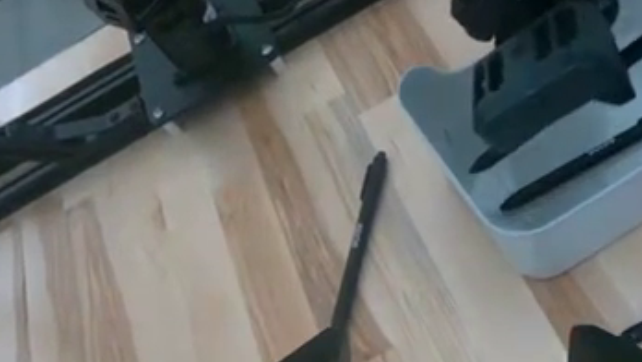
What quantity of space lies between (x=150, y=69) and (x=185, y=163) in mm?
98

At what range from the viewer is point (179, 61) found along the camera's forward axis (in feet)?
1.732

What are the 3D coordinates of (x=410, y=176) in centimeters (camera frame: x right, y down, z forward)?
(6.4, -0.3, 42.2)

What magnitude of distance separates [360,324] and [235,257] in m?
0.117

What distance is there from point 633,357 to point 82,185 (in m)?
0.544

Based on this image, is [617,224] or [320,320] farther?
[320,320]

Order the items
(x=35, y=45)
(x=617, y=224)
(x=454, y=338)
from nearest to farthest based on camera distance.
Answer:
(x=617, y=224), (x=454, y=338), (x=35, y=45)

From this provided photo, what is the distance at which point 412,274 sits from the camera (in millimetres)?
382

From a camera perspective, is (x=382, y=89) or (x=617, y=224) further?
(x=382, y=89)

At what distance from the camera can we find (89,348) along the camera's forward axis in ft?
1.510

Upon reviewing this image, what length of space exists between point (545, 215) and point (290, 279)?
177mm

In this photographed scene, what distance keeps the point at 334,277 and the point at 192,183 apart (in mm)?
164

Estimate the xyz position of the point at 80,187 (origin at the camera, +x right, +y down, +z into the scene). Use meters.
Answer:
(-0.209, 0.007, 0.561)

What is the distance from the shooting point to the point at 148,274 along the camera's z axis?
1.556 feet

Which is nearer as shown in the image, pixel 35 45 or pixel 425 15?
pixel 425 15

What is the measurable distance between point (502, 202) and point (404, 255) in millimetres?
73

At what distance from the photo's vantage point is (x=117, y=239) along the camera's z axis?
50.8 cm

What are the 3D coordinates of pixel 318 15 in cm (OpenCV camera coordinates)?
(0.0, -14.0, 53.4)

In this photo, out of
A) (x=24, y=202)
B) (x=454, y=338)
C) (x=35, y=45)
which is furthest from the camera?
(x=35, y=45)

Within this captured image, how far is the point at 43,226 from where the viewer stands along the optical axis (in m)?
0.555

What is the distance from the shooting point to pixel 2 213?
0.578m

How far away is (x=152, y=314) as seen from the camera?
45.3cm

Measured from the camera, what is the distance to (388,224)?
1.342ft
